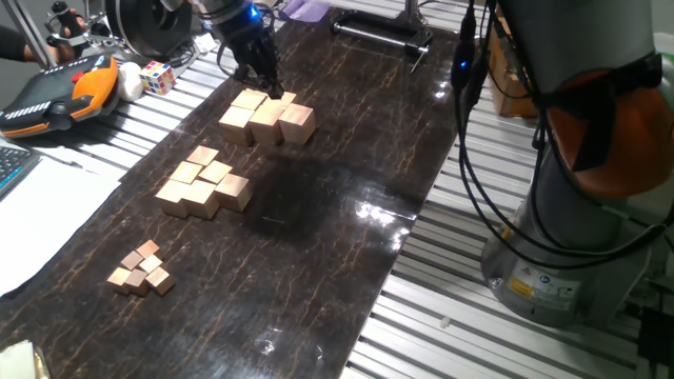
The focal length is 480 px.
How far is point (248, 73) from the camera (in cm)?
74.8
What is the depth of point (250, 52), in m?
0.754
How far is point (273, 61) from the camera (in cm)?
82.0
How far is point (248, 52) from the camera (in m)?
0.749
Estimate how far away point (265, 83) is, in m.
0.793
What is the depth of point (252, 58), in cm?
75.9
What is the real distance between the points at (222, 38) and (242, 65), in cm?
4.9
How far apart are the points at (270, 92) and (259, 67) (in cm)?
4.8
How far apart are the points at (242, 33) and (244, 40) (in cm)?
1.2
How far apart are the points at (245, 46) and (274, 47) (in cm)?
8.1
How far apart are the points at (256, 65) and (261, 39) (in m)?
0.042
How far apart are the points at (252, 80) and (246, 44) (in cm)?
5.4
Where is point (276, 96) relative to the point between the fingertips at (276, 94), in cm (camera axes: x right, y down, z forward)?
0.2, 0.6, -1.4
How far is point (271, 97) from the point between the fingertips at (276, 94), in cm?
1.9
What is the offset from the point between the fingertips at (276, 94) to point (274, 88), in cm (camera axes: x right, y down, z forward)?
0.0, -0.4, -2.5
